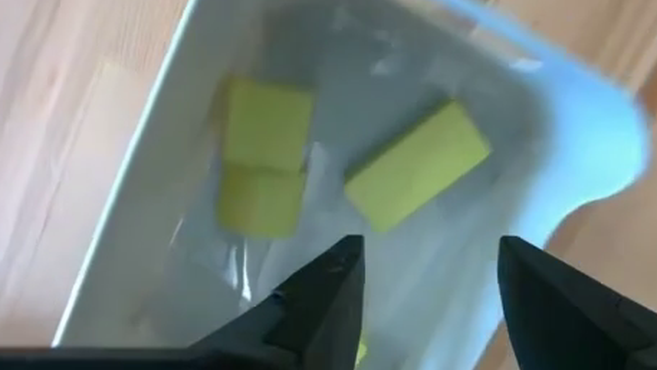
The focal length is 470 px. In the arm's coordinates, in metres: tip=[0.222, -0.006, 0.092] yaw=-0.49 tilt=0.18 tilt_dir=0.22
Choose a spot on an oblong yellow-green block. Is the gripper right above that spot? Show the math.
Oblong yellow-green block: at (260, 193)
Spot straight below the gripper: (391, 175)
Error right in the image ~ -0.054 m
Error up in the image ~ -0.004 m
Image right, in the arm's axes = (cos(yaw), sin(yaw)) = (cos(-0.49), sin(-0.49)) = (0.882, -0.471)
Image up, in the arm's axes = (-sin(yaw), cos(yaw)) = (0.471, 0.882)
Move = error right * image right + error up * image up = -0.054 * (0.882, -0.471) + (-0.004) * (0.471, 0.882) = (-0.050, 0.022) m
Goal = tip + move = (0.222, -0.006) + (-0.050, 0.022) = (0.172, 0.016) m
Distance to move = sqrt((-0.050)**2 + 0.022**2) = 0.055 m
Lined up (within 0.02 m)? 0.055 >= 0.02, so no
